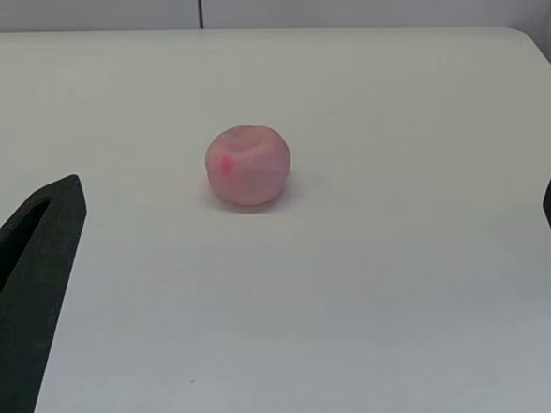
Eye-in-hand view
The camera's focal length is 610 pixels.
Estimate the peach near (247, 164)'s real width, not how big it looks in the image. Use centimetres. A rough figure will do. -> Roughly 6 centimetres
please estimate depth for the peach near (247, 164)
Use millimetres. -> Roughly 402 millimetres
